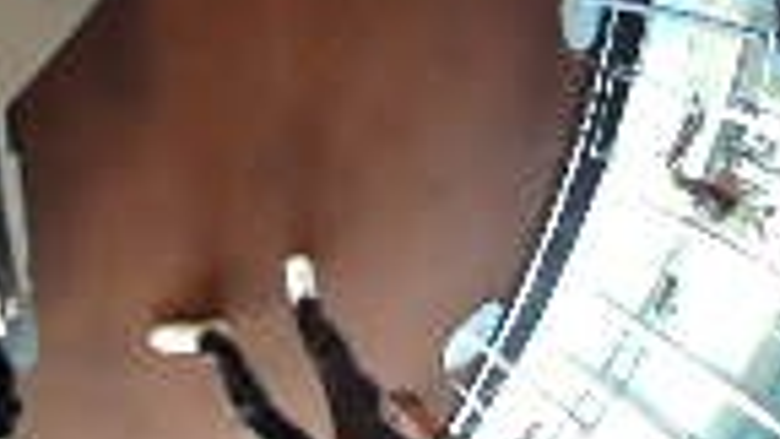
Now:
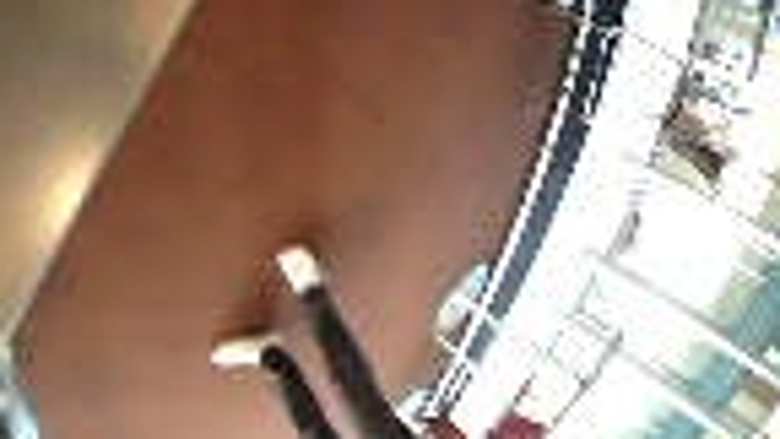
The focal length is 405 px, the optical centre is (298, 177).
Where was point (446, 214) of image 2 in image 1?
[454, 244]
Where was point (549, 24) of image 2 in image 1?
[561, 66]
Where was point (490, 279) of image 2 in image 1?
[503, 321]
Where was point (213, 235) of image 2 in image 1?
[220, 225]
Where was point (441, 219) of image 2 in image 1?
[448, 249]
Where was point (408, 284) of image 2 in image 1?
[414, 316]
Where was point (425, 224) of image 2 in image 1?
[430, 251]
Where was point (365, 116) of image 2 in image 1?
[366, 135]
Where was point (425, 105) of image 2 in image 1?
[427, 132]
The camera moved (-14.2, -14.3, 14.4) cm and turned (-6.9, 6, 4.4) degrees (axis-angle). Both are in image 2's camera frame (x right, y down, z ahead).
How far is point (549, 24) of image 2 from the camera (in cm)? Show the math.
Match in image 1: (561, 66)
Lens distortion: too large to triangulate
Depth ≈ 187.1 cm
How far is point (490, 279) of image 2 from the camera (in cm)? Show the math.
Match in image 1: (503, 321)
Lens distortion: too large to triangulate
Depth ≈ 282.2 cm
